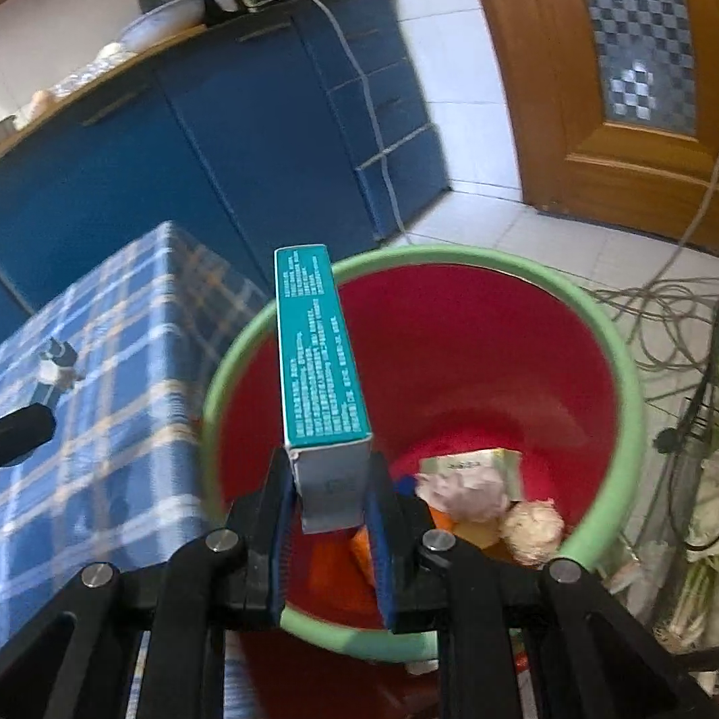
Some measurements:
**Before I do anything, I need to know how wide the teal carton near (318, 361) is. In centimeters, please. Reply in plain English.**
For the teal carton near (318, 361), the width is 2.0 cm.

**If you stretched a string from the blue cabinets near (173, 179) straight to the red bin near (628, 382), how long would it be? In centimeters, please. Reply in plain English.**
Measured in 3D, the distance from the blue cabinets near (173, 179) to the red bin near (628, 382) is 83.7 cm.

